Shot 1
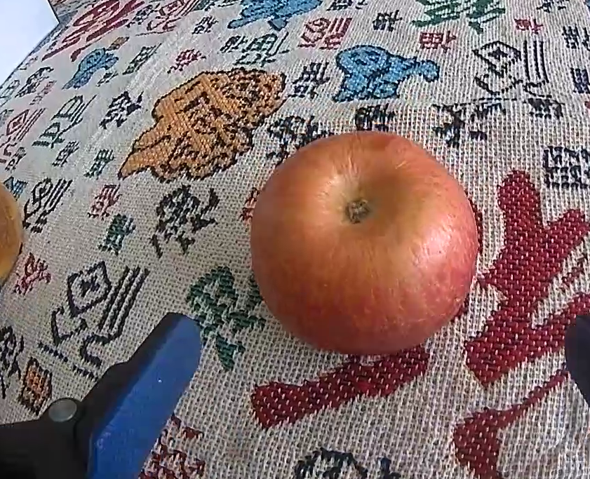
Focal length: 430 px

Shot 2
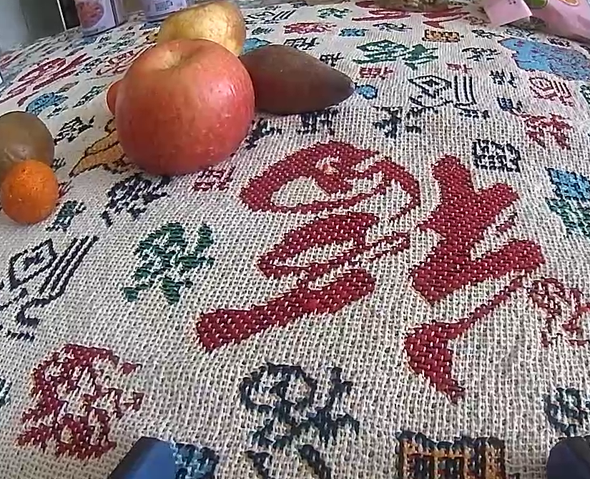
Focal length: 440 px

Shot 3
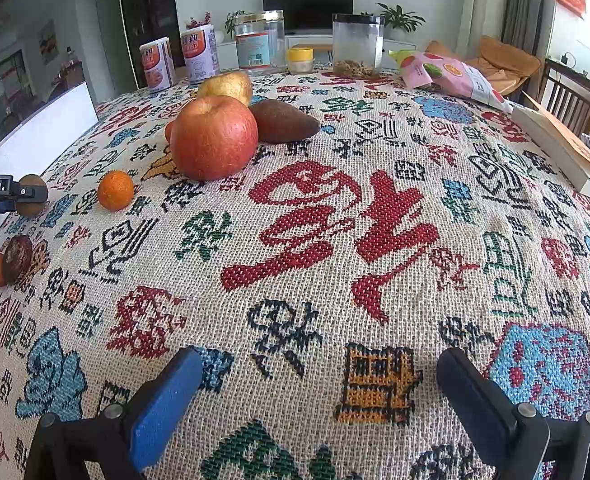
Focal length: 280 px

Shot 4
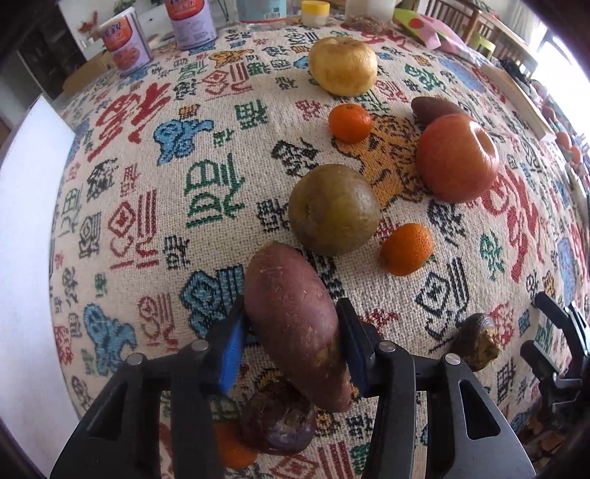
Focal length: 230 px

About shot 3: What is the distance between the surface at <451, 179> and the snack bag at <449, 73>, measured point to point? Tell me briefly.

I'd say 27.8 cm.

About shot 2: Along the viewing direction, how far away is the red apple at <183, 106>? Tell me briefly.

It's about 17.7 cm away.

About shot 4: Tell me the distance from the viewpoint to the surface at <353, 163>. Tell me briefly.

Around 15.4 cm.

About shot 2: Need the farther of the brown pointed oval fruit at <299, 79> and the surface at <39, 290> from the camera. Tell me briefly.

The brown pointed oval fruit at <299, 79> lies farther out.

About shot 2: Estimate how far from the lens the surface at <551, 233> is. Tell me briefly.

The depth is 15.4 cm.

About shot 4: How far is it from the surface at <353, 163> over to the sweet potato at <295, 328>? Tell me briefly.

The distance is about 12.2 cm.

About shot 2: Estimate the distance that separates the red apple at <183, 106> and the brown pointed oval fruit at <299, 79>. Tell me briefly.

Roughly 6.4 cm.

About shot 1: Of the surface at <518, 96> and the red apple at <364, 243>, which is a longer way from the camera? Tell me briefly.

My answer is the surface at <518, 96>.

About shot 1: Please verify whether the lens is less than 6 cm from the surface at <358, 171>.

No

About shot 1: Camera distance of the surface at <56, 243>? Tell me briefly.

21.5 cm or so.

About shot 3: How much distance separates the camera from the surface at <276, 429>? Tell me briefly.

8.7 cm, roughly.

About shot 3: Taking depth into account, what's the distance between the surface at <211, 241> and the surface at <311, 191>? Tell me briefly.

The distance is about 7.2 cm.

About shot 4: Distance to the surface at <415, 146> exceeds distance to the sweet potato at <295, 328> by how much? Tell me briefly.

Close to 7.6 cm.

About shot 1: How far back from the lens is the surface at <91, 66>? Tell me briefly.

It's roughly 33.0 cm from the lens.

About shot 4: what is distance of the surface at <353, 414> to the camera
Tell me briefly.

The depth is 10.7 cm.

